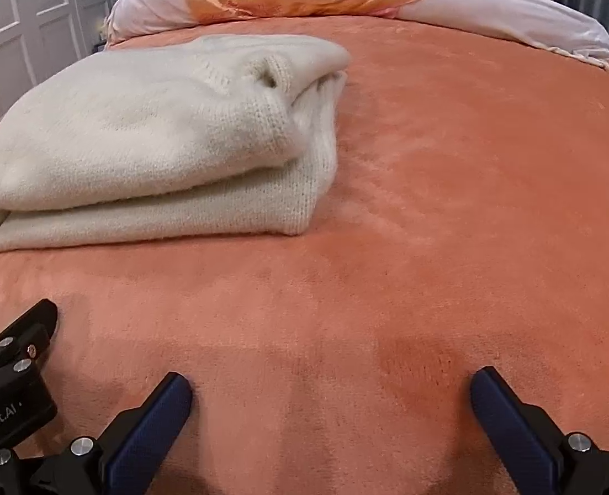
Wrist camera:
* **lens-to-surface at (300, 72) distance:** 14.9 cm
* **3D distance between the surface at (129, 399) and the surface at (528, 114):** 38.4 cm
* **Distance (the surface at (216, 346), the surface at (557, 277)):** 15.4 cm
* **distance from the surface at (143, 268) to the surface at (300, 72):** 11.8 cm
* **depth of the surface at (557, 277):** 12.8 cm
* **camera-to-surface at (143, 268) distance:** 14.8 cm
